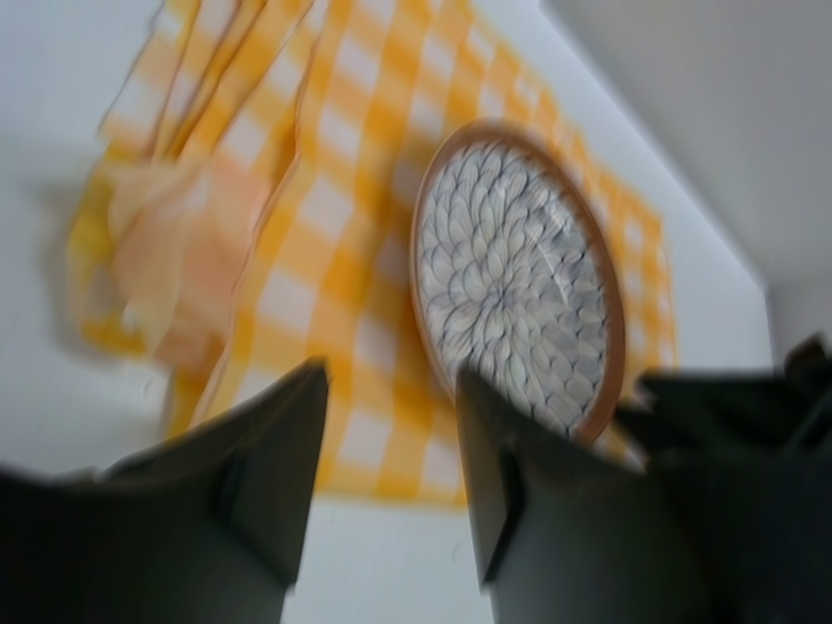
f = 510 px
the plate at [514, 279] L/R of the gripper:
right
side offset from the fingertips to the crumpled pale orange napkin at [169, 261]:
82 mm left
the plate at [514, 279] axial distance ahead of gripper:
151 mm
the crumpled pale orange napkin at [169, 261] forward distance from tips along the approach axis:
46 mm
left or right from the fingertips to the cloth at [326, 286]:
left
